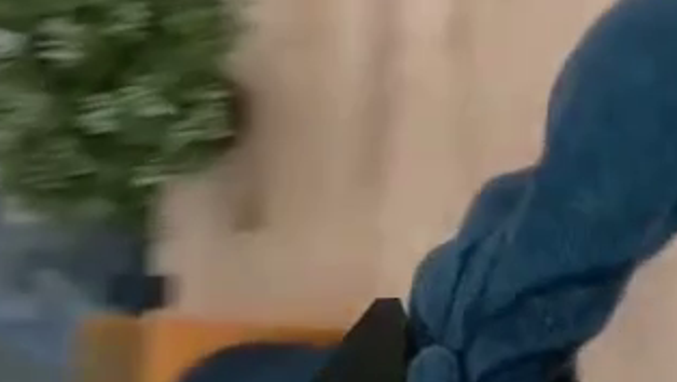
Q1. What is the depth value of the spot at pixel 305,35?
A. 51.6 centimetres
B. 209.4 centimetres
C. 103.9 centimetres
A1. A

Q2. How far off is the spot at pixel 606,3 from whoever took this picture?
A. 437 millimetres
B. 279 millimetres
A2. A

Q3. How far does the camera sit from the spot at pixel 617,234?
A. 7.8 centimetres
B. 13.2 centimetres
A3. A

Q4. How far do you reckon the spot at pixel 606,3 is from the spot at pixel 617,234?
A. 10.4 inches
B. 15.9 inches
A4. B

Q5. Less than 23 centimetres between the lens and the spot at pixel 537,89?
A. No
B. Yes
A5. A

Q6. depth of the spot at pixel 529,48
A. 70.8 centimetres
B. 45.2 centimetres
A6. B

